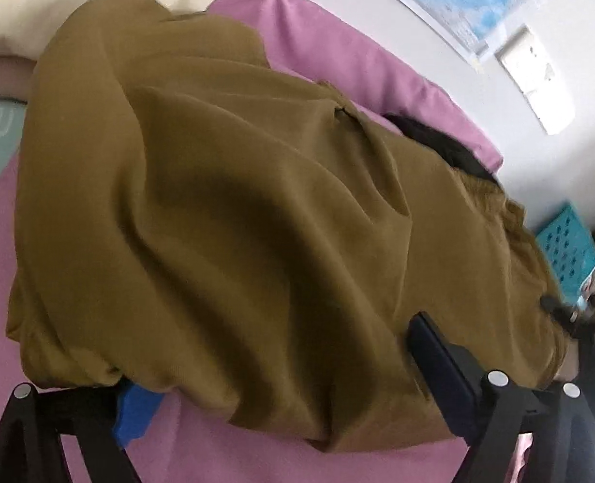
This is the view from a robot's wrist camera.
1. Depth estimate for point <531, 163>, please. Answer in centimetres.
approximately 48.8 centimetres
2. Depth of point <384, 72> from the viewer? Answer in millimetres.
approximately 353 millimetres
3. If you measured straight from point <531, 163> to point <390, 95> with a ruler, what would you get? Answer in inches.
approximately 15.7 inches
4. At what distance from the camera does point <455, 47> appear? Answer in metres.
approximately 0.319 metres
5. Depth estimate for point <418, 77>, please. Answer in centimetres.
approximately 36.2 centimetres
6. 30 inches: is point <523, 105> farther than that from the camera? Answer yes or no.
no
